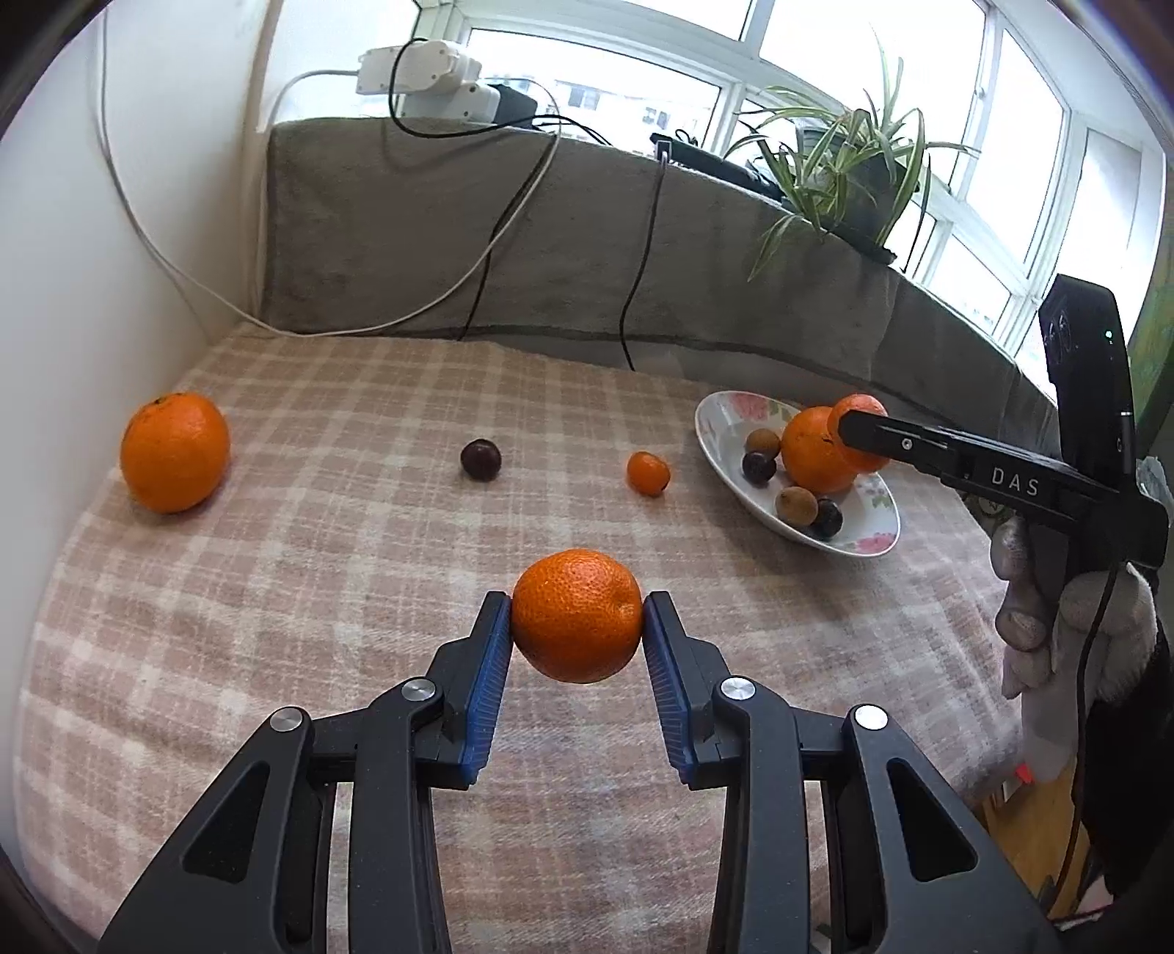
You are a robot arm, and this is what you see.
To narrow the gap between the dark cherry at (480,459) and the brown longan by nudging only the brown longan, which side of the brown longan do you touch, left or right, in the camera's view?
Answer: right
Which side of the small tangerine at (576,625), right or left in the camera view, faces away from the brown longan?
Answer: left
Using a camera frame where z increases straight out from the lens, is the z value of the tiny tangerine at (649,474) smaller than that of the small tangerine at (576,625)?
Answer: no
